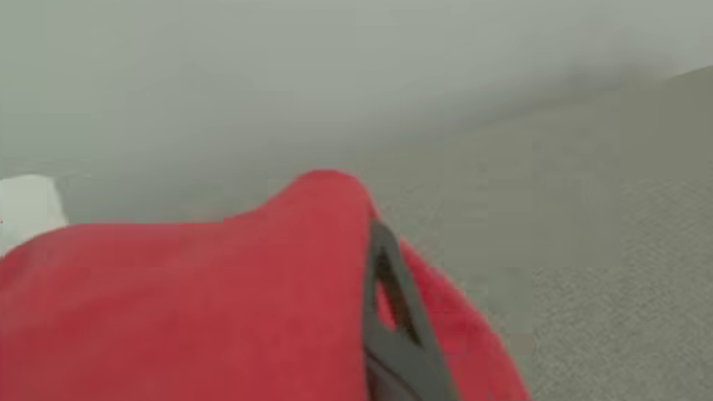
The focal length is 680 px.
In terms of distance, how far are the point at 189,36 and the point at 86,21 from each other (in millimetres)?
61

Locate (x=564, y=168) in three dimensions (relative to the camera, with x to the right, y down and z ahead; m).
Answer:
(0.119, -0.018, 0.390)

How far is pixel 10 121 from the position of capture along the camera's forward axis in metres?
0.377

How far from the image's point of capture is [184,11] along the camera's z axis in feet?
1.288

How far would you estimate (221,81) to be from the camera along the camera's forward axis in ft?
1.432

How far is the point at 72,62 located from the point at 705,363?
352mm

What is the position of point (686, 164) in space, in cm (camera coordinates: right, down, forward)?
(20.1, -2.2, 41.0)

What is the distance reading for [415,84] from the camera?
0.534 meters

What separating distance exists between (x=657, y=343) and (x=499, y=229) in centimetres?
9.1

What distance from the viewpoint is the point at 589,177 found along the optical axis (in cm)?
38.6

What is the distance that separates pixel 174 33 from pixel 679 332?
12.34 inches

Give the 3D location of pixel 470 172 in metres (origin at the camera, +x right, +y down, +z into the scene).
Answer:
(0.063, -0.015, 0.375)

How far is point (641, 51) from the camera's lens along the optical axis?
0.678m

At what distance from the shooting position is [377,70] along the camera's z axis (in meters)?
0.504

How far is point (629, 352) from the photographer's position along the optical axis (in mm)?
277

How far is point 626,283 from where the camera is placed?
313 millimetres
